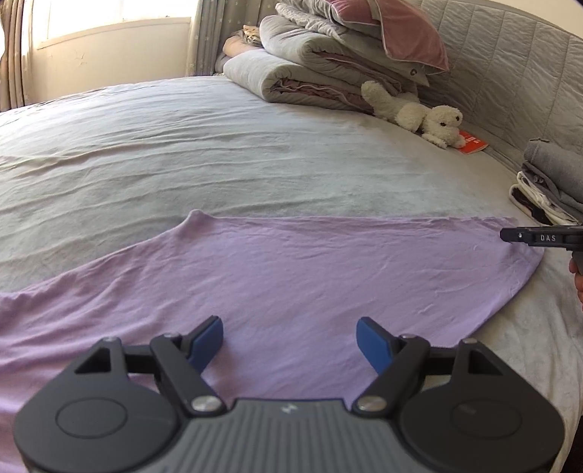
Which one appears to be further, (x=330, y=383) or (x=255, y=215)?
(x=255, y=215)

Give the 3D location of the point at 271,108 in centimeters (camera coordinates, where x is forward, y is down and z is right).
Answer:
(67.8, -33.1, -5.0)

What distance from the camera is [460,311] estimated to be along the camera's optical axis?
19.9cm

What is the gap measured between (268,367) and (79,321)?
125mm

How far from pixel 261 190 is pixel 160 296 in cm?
18.0

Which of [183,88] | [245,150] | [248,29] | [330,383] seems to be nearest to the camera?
[330,383]

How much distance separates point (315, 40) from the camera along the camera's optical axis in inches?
26.29

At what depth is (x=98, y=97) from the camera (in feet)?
2.630

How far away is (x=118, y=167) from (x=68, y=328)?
265 mm

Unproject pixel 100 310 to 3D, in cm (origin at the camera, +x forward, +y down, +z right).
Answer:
(14.9, 4.6, -12.5)

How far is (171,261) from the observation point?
196 millimetres

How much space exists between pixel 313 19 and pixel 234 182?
81.5 cm

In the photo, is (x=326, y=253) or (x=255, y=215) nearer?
(x=326, y=253)

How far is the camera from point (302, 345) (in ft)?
0.518

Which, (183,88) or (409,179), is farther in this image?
(183,88)

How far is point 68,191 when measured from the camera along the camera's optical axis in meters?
0.266

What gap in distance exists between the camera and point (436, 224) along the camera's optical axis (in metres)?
0.302

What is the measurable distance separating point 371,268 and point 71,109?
40.21 inches

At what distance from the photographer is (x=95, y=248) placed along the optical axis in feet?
0.656

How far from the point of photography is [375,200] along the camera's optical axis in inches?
13.12

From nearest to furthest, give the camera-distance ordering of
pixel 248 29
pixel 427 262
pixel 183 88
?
pixel 427 262, pixel 183 88, pixel 248 29

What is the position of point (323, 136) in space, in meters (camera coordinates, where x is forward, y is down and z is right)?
(0.531, -0.198, 0.063)

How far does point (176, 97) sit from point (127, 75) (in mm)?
1718
